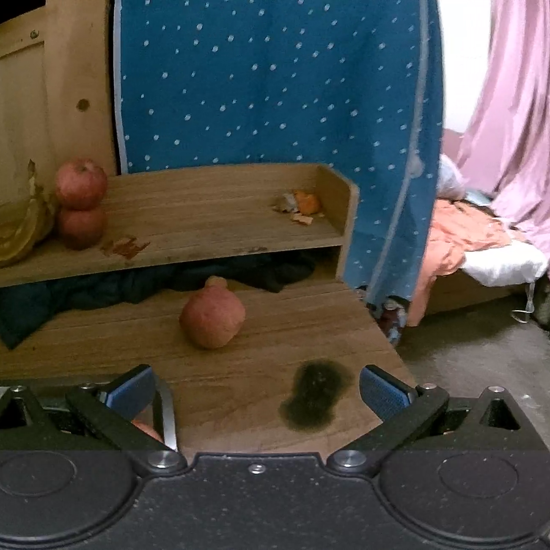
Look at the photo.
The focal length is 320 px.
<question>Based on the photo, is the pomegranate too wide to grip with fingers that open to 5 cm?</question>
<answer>yes</answer>
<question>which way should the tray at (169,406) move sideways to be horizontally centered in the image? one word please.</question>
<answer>right</answer>
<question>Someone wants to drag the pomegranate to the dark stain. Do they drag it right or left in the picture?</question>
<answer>right</answer>
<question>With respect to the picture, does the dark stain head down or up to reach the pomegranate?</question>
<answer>up</answer>
